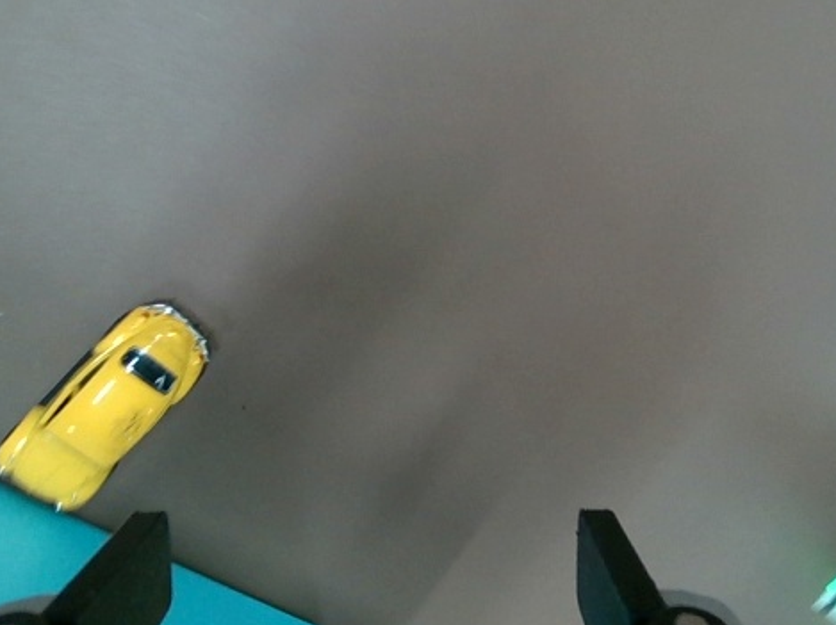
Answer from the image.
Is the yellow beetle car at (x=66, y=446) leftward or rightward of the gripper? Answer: left
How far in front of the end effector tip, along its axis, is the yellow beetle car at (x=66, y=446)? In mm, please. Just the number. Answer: 148
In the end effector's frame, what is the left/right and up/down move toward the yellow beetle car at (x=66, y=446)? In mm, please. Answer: 151 left; 35 down
